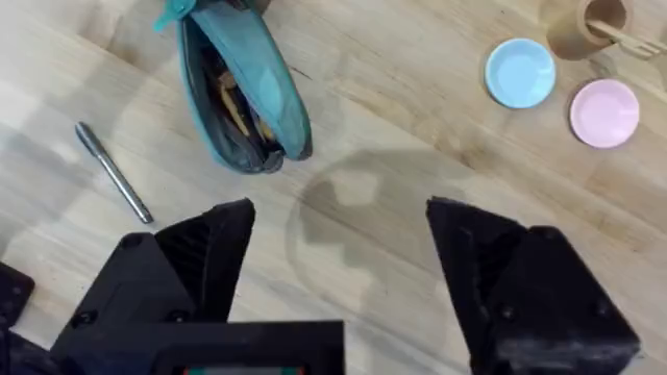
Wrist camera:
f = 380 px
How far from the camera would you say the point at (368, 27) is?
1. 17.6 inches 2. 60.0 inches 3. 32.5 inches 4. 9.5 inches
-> 1.
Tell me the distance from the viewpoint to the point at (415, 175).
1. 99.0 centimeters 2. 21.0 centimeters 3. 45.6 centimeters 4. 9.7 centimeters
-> 3.
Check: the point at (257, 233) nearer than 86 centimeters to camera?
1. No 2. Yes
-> 2.
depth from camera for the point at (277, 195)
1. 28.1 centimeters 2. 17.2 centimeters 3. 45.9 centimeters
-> 3.
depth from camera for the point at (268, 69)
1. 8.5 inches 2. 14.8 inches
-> 2.
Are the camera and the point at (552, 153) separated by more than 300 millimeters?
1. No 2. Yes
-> 2.
